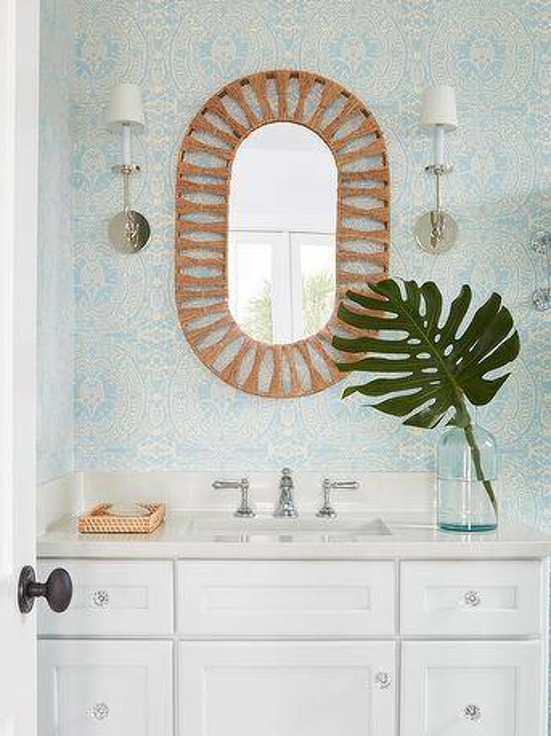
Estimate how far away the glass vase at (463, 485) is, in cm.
216.6
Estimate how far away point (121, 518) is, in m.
2.03
